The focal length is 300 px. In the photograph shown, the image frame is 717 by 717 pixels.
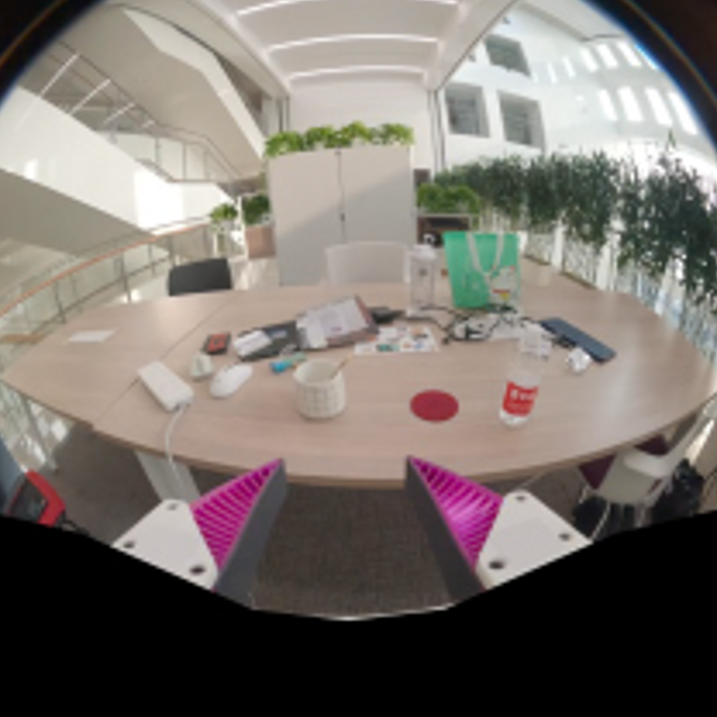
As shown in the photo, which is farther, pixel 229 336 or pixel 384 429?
pixel 229 336

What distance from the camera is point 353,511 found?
3.945ft

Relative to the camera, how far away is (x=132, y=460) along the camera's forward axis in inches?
54.49

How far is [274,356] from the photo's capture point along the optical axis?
2.389 ft

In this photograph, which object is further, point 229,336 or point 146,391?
point 229,336

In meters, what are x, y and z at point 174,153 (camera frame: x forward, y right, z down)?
(3.443, -3.126, -3.462)

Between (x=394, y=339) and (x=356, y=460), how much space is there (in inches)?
16.25

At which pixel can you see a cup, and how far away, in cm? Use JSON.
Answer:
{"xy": [322, 391], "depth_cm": 49.1}

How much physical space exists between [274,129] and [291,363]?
7377mm

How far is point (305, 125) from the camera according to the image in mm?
5230

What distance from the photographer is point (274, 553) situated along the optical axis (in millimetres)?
1010

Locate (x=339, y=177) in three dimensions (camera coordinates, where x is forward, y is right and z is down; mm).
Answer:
(2657, -182, -1830)

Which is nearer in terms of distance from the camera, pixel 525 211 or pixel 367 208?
pixel 367 208

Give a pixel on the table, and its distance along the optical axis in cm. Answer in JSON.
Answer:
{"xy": [101, 384], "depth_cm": 62.5}

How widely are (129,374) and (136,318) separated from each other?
25.07 inches

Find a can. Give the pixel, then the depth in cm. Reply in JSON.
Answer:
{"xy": [522, 394], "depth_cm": 42.3}

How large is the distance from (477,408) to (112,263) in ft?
14.136

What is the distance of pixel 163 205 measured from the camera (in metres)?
3.471

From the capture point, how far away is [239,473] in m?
0.425

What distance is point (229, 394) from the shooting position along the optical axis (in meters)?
0.588
